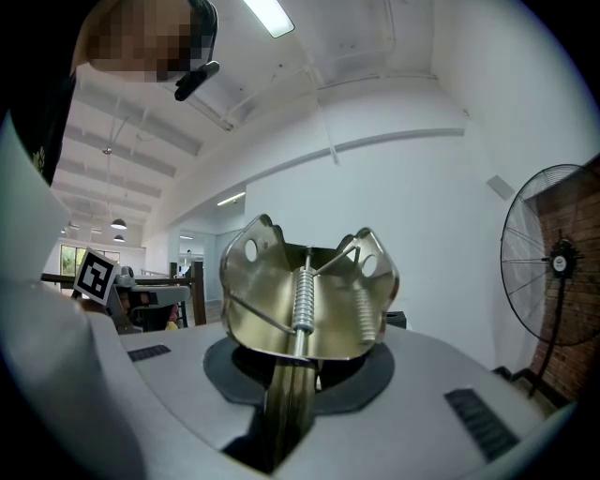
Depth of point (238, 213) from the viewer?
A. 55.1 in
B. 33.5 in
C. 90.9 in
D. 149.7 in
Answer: D. 149.7 in
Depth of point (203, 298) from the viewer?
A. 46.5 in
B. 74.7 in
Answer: B. 74.7 in
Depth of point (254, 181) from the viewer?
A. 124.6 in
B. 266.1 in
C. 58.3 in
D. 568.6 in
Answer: C. 58.3 in
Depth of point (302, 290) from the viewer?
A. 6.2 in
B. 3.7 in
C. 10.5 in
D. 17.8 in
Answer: B. 3.7 in
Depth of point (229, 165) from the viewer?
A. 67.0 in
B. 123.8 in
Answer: A. 67.0 in
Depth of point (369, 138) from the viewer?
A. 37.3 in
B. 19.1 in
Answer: A. 37.3 in
